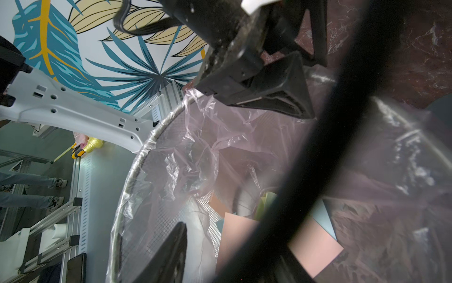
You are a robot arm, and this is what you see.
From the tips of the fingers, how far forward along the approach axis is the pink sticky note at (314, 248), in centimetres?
~5.6 cm.
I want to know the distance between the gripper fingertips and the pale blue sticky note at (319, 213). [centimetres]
~17.3 cm.
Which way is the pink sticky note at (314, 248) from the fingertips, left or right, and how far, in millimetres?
Right: 112 mm.
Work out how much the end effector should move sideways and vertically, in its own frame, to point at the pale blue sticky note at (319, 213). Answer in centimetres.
Right: 12.5 cm, down: 8.5 cm.
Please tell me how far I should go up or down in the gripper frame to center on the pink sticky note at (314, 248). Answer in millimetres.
Down: 110 mm.
